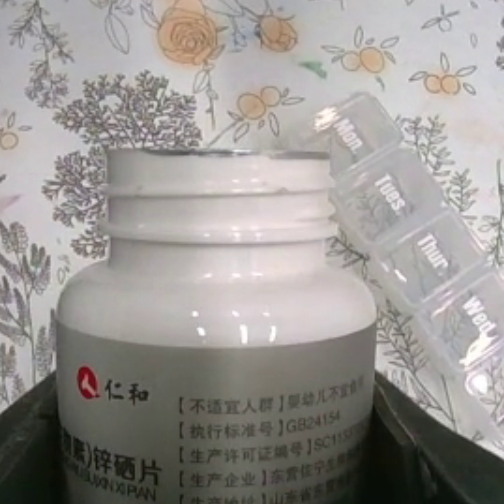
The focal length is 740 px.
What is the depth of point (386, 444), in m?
0.109
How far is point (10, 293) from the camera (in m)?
0.279
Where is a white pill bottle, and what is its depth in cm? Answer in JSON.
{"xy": [218, 347], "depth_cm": 9.4}
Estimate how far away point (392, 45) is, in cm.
32.9
